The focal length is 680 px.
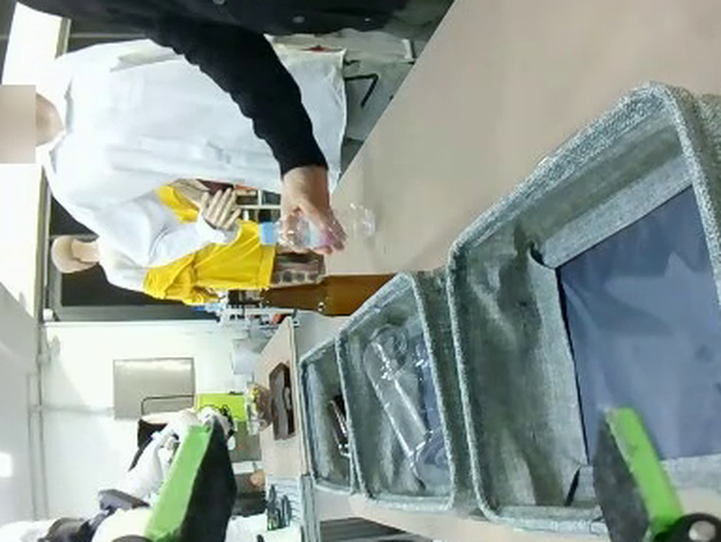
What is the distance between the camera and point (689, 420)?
379 millimetres

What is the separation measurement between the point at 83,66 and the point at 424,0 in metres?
0.882

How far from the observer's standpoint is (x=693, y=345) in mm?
376

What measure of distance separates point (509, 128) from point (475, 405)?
26.1 cm

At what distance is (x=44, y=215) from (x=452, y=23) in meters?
5.201

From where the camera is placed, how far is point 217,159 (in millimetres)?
1450

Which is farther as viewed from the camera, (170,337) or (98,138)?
(170,337)

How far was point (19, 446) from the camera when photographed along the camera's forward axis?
4.301m

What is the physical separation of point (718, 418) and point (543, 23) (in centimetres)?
36.0

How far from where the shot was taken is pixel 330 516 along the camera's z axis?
7.636ft

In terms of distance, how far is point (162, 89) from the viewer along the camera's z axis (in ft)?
4.489

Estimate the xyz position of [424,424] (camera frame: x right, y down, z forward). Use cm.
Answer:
(7.5, 18.4, 79.6)

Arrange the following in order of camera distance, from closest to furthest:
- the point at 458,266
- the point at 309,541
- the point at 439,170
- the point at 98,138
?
the point at 458,266 → the point at 439,170 → the point at 98,138 → the point at 309,541

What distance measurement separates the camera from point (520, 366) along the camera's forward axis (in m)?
0.541

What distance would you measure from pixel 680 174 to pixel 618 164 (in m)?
0.039

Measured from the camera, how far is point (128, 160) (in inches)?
55.70

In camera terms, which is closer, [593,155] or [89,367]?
[593,155]

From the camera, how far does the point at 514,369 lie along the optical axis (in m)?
0.541

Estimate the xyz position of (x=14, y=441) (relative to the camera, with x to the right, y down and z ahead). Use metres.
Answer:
(-2.398, 1.181, 4.181)

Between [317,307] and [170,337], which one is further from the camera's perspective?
[170,337]

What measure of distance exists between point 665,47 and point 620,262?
15.1 centimetres

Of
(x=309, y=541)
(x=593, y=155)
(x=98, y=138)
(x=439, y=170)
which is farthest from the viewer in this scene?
(x=309, y=541)

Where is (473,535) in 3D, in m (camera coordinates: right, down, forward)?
(0.122, 0.293, 0.706)
